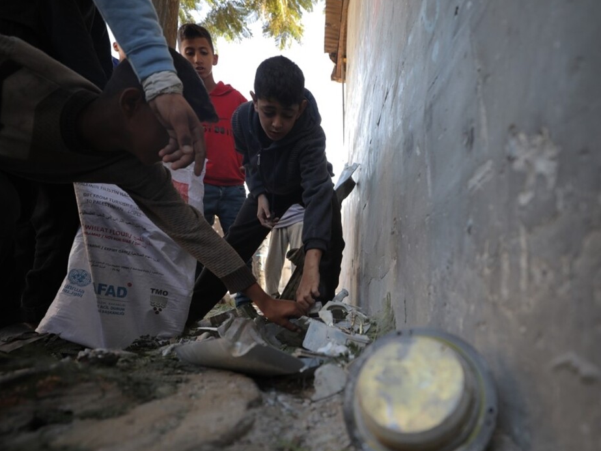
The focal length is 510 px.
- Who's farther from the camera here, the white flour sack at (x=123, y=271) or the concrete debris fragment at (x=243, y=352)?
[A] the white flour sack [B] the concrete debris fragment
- A
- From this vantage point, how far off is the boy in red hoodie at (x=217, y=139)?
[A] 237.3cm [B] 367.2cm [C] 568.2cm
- A
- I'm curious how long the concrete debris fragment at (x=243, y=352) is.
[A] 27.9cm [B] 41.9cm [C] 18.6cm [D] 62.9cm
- A
